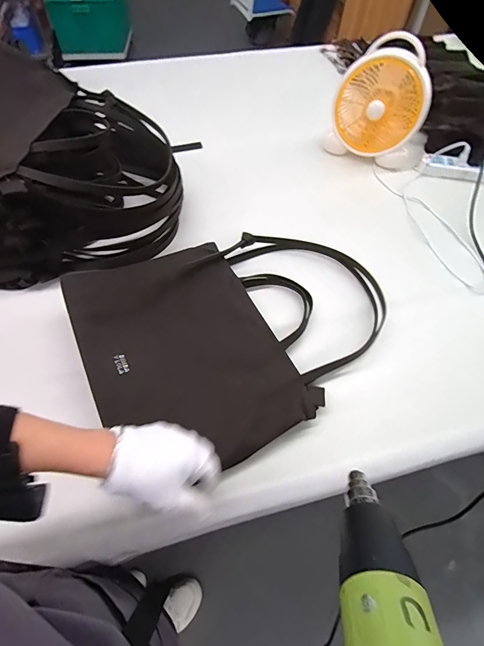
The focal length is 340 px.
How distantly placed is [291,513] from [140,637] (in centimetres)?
98.4

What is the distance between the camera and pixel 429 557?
110.0 centimetres

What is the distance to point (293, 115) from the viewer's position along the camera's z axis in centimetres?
101.2

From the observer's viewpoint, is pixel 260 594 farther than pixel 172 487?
Yes

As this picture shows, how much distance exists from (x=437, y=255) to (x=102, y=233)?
665mm

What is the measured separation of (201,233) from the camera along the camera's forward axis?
0.725 metres

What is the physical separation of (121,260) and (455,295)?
644 millimetres

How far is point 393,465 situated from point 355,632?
28.0 centimetres

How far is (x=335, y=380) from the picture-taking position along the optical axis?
559 mm

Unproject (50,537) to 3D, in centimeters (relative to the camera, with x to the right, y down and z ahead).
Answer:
(-24.3, 27.2, 42.1)

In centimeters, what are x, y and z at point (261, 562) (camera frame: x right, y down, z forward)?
(6.8, 82.9, 116.5)

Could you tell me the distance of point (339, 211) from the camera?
77.3cm

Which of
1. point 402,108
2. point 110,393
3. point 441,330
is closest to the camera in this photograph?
point 110,393

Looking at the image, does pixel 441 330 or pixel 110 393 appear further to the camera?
pixel 441 330

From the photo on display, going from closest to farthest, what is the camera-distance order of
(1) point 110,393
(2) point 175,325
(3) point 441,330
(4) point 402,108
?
(1) point 110,393
(2) point 175,325
(3) point 441,330
(4) point 402,108

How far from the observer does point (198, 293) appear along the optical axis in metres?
0.605

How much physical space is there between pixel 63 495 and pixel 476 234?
88.2 cm

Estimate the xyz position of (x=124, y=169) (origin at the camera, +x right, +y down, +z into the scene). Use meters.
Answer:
(-0.260, -0.339, 0.745)

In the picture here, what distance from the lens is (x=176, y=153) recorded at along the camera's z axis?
33.39 inches

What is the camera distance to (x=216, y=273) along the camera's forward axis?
2.066 ft

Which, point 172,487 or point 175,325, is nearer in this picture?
point 172,487

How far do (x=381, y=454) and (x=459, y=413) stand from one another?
0.154m

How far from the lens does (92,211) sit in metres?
0.587
